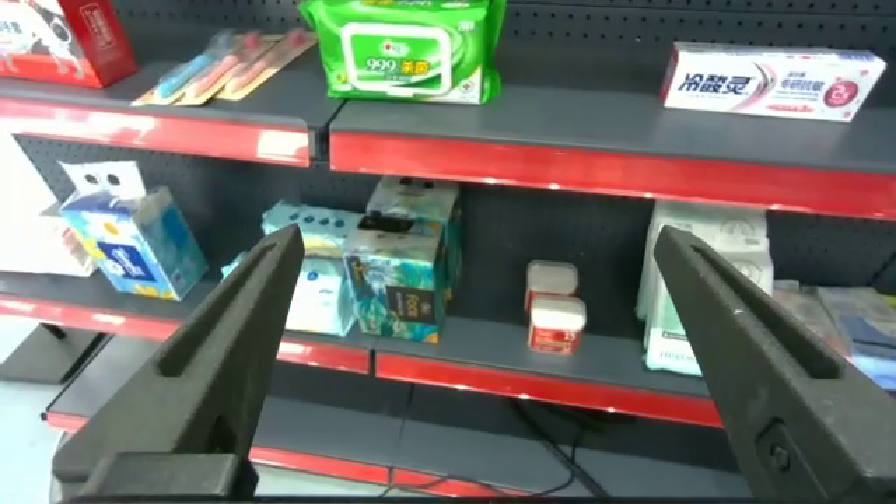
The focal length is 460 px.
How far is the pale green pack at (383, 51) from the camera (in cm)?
50.5
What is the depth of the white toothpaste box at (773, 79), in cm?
44.6
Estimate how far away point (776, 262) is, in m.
0.856
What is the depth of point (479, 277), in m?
0.884
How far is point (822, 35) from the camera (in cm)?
59.7
